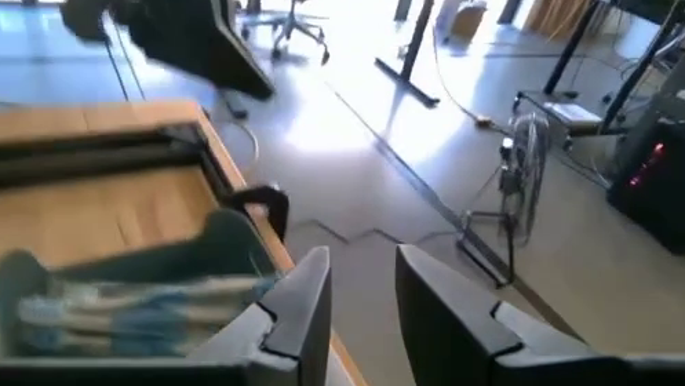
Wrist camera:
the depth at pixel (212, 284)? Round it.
36 centimetres.

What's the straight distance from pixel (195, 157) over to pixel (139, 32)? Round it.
34 centimetres.

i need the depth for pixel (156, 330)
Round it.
36 centimetres.

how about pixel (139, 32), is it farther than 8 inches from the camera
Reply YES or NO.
YES.

